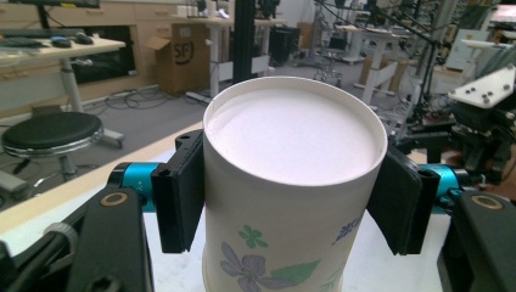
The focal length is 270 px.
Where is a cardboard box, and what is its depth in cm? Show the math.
Location: (181, 50)
Opposite edges: (177, 23), (177, 95)
Span in the image = 95 − 23 = 72 px
True span ≈ 65.9 cm
Distance = focal length × true span / span in the image = 270 × 65.9 / 72 = 247.1 cm
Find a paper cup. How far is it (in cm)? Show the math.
Location: (296, 136)
Opposite edges: (206, 184), (373, 184)
Span in the image = 373 − 206 = 167 px
True span ≈ 5.2 cm
Distance = focal length × true span / span in the image = 270 × 5.2 / 167 = 8.4 cm
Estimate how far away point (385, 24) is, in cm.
149.5
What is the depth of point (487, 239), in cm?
5.5
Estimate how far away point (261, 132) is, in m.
0.089
